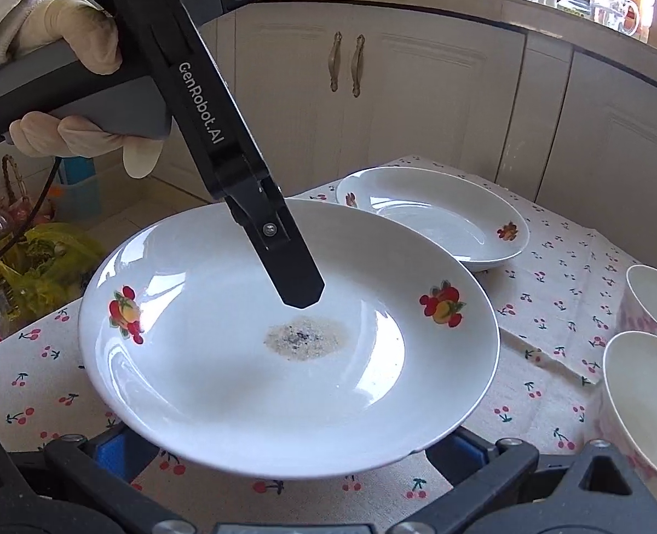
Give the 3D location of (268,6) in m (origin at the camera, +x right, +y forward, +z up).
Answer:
(-0.133, 0.873, 0.666)

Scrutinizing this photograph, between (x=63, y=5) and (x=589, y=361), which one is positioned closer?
(x=63, y=5)

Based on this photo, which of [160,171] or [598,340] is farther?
[160,171]

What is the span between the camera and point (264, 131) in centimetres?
107.6

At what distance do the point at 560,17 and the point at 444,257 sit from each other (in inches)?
23.55

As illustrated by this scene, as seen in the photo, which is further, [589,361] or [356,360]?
[589,361]

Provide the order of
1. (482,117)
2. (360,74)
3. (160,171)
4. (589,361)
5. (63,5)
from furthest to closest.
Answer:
(160,171) > (360,74) > (482,117) > (589,361) > (63,5)

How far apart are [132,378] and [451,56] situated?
78.2cm

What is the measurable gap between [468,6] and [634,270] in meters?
0.548

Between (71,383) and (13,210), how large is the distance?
1316 mm

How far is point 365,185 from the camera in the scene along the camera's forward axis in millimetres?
410

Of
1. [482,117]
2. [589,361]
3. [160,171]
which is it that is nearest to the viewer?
[589,361]

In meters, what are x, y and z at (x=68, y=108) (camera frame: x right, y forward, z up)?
(-0.126, 0.163, 0.084)

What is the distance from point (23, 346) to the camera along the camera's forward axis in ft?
0.721

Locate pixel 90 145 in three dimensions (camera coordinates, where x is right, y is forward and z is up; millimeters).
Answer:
(-114, 169, 63)

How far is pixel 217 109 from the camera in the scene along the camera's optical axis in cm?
12.3

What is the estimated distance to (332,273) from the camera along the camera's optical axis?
209 millimetres

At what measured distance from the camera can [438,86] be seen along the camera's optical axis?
0.734 m

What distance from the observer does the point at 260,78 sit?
1.002 meters

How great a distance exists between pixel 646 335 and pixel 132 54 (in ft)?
1.062

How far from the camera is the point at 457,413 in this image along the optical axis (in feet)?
0.379

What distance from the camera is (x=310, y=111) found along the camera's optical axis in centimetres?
95.7

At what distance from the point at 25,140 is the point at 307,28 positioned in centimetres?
85.6
